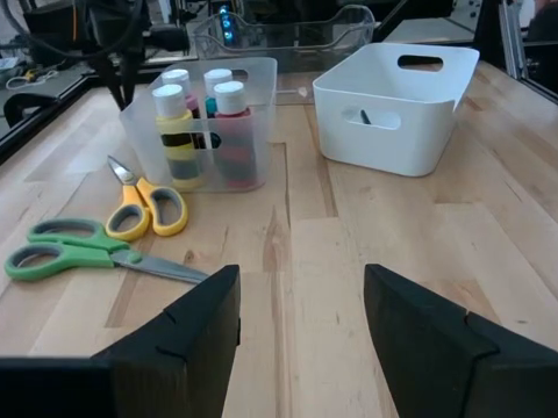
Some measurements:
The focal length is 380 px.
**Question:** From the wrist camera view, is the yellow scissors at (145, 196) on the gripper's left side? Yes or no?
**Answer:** yes

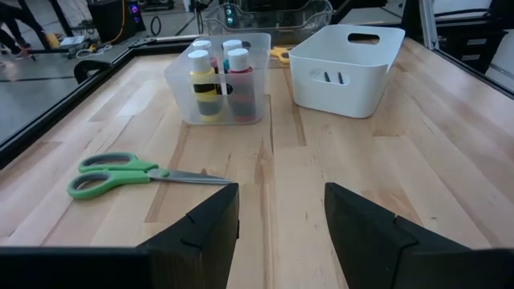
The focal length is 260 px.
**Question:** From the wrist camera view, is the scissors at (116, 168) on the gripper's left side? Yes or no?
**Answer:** yes

